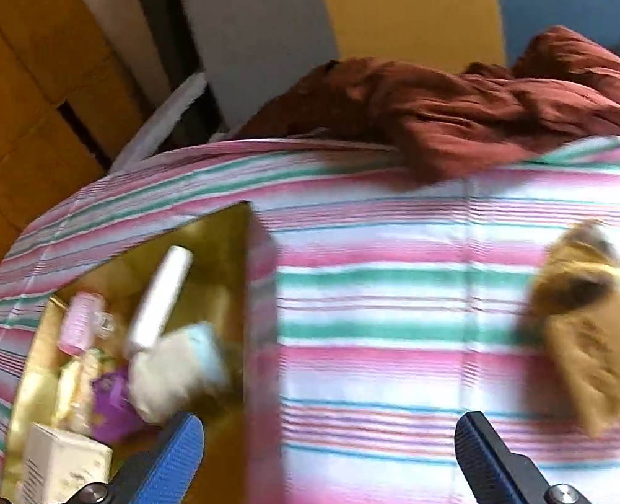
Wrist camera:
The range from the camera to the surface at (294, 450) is 21 centimetres.
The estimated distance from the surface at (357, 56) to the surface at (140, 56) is 91 centimetres.
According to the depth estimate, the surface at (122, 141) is 124 centimetres from the camera.
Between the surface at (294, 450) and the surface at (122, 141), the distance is 134 centimetres.
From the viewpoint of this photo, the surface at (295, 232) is 34 centimetres away.
